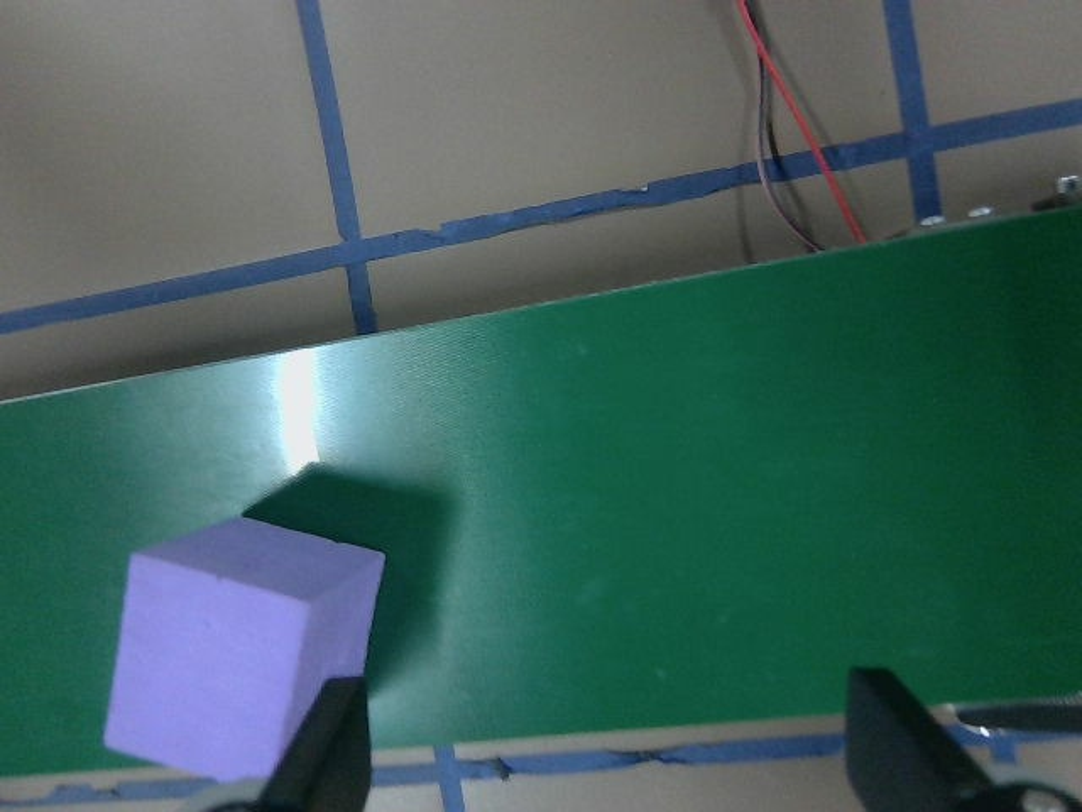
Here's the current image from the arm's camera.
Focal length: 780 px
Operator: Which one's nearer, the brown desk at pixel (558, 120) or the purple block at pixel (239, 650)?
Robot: The purple block
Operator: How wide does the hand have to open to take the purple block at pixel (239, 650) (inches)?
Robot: 3.1 in
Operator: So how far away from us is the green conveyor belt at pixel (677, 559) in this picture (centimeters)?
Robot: 26.5 cm
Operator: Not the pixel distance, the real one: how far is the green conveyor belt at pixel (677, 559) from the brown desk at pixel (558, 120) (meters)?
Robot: 0.186 m
